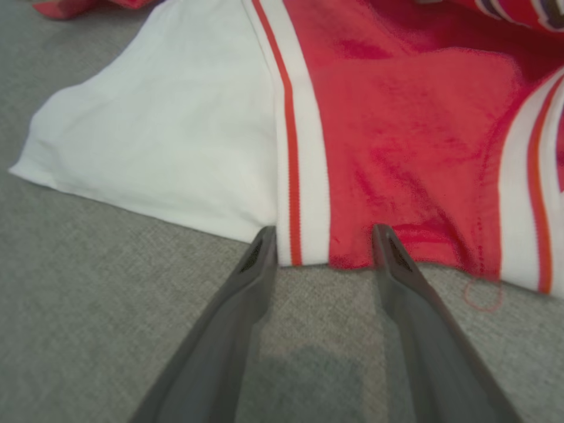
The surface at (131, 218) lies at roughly 11.0 cm from the camera.
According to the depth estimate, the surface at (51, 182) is 12.2 cm from the camera.
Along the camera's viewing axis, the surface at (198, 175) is 11.0 cm out.
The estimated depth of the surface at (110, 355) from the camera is 9.2 cm.
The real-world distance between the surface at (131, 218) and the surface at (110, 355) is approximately 4.5 cm.
